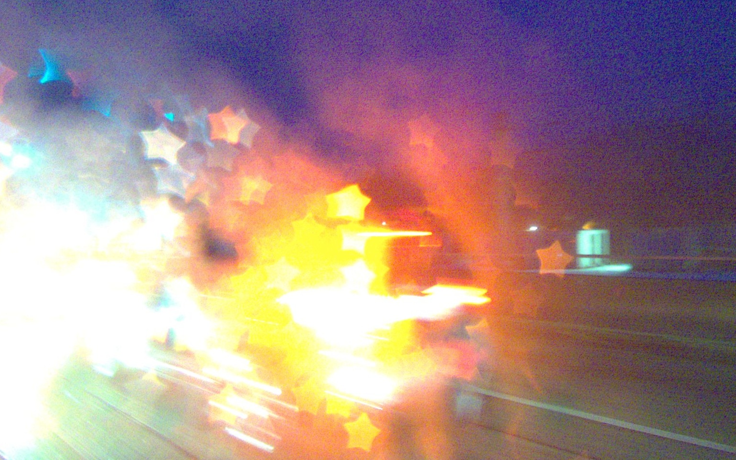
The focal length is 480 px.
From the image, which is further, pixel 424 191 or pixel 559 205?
pixel 424 191

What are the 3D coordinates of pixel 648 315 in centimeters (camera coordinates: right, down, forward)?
(396, 116, 659)

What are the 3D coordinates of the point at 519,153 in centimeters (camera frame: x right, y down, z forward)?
(473, -234, 1470)

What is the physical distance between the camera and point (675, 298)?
251 inches

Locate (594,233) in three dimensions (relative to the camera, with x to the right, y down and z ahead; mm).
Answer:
(17923, 275, 37071)

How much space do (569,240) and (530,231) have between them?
34.9ft

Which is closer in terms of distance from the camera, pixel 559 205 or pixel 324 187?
pixel 559 205

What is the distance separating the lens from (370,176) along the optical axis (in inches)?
2626

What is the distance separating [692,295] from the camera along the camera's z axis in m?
6.24

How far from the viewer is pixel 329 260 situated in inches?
121

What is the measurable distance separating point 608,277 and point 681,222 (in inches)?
1141

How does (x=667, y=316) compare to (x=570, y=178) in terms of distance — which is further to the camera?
(x=570, y=178)

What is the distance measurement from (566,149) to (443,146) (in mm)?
4352

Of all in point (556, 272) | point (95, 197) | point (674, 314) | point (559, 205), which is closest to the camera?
point (674, 314)

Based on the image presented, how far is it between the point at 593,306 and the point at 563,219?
41427mm

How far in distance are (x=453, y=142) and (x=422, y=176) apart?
51990 millimetres

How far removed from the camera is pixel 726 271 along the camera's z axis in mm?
6315

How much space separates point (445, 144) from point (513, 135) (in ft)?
13.5

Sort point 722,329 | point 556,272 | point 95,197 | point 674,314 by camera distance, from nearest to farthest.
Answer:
point 722,329
point 674,314
point 556,272
point 95,197

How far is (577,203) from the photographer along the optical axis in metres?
44.8

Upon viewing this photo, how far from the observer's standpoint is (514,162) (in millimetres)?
14952

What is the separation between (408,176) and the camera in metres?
64.1

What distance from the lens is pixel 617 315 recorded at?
6.83m
